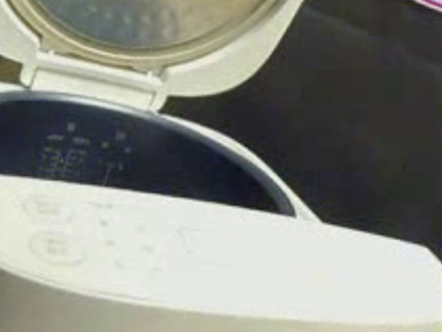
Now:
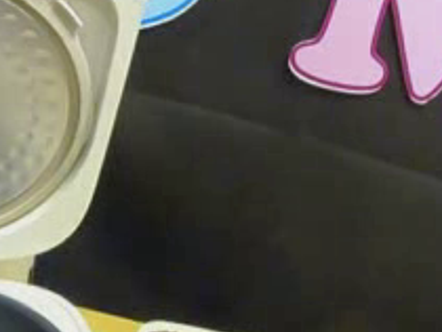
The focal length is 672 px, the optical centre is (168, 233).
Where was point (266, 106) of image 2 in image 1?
[366, 12]
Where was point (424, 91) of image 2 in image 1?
out of view
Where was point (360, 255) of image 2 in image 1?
[432, 165]
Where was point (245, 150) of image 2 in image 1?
[344, 52]
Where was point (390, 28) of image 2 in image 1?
out of view
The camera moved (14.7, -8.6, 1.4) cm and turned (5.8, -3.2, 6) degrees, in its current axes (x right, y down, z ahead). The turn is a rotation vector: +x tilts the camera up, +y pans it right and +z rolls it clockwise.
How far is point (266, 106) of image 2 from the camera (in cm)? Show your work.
Match in image 1: (366, 12)
Lens distortion: too large to triangulate
Depth: about 75.9 cm
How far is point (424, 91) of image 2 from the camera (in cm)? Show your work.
Match in image 1: out of view, so can't triangulate
Depth: about 73.3 cm
